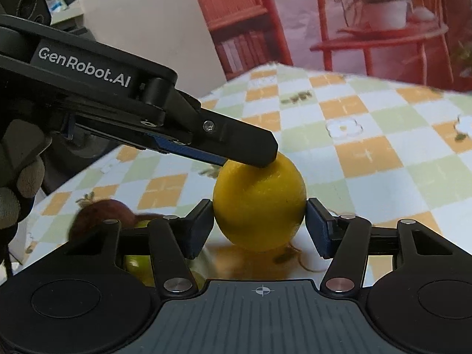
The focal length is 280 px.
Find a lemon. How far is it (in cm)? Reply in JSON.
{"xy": [258, 205], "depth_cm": 11.8}
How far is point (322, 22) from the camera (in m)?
0.707
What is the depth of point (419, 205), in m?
0.176
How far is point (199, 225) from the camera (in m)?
0.107
